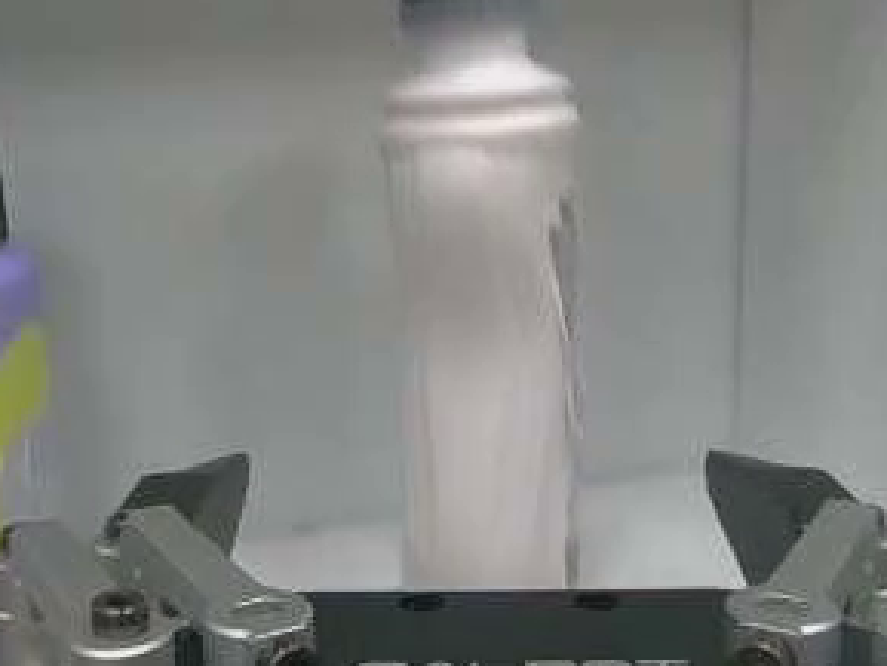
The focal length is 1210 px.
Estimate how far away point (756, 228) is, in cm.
32.5
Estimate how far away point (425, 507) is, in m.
0.241
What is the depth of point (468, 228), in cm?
22.5
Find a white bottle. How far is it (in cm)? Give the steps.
Location: (480, 133)
Edge pixels: (401, 266), (572, 260)
Size in pixels = √((572 - 401)² + (266 - 260)²) = 171 px
Real size ≈ 3.3 cm
Distance = focal length × real size / size in pixels = 1210 × 3.3 / 171 = 23.4 cm
